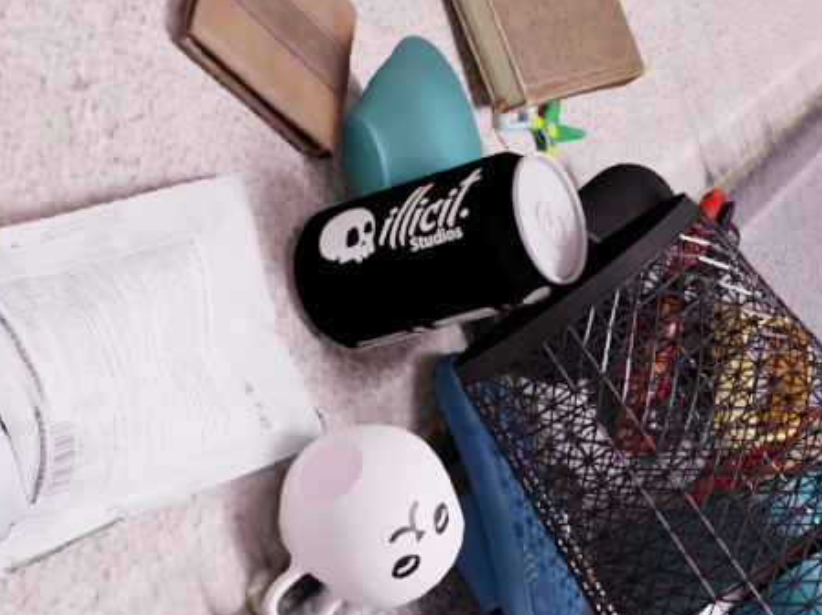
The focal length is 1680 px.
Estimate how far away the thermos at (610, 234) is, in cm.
112.0
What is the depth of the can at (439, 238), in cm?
90.3
